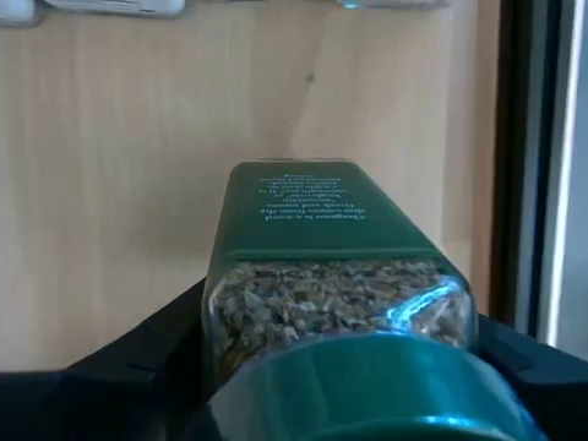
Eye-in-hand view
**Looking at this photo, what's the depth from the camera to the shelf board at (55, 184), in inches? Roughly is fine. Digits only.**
5

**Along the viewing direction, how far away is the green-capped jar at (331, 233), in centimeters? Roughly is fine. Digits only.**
8

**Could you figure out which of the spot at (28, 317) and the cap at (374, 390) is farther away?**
spot at (28, 317)

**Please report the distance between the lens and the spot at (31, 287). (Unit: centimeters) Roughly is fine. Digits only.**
14

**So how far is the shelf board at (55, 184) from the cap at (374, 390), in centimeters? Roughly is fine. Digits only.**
13

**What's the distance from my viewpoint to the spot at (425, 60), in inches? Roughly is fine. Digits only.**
6

